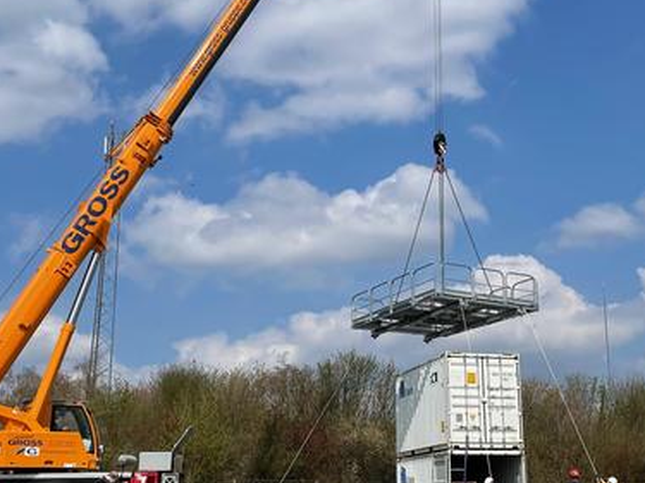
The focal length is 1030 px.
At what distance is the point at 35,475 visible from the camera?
81.1 feet

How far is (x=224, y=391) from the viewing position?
48385 millimetres

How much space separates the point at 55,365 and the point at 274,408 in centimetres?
2459

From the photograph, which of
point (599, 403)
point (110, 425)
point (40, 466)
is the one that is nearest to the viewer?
point (40, 466)

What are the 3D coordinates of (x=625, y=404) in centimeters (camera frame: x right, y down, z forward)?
(1597, 863, 5384)

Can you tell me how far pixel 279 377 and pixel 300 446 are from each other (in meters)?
4.00

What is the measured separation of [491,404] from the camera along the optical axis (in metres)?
29.3

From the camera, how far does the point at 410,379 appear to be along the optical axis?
107 ft

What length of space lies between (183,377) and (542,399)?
60.0 ft

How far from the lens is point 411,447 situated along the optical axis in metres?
32.0

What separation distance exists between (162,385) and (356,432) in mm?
9244

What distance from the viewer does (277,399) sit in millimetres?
49546

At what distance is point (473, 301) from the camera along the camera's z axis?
31307mm

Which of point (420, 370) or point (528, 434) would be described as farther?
point (528, 434)

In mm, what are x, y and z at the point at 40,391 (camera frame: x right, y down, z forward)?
(-6653, 3526, 25241)

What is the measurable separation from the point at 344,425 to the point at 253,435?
15.3 feet

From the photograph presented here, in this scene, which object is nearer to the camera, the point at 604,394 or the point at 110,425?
the point at 110,425

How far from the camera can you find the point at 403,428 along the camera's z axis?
33356 mm

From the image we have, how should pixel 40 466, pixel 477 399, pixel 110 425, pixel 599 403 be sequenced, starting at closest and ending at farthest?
pixel 40 466 → pixel 477 399 → pixel 110 425 → pixel 599 403

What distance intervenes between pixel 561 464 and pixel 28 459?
29.8m

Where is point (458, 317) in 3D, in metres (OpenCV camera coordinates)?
(4.36, 2.42, 32.83)

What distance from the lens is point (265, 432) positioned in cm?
4708
